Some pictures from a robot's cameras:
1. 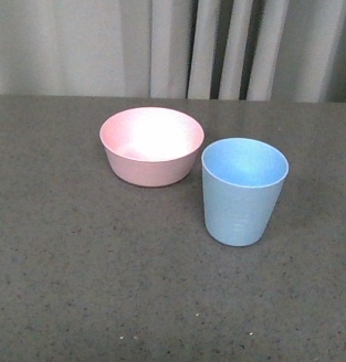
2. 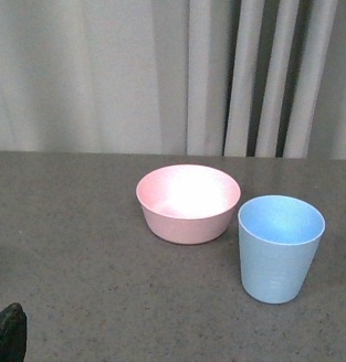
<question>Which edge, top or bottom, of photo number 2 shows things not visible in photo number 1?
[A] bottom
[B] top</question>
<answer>B</answer>
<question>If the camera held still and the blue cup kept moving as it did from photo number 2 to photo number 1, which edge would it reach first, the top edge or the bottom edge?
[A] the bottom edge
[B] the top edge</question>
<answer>B</answer>
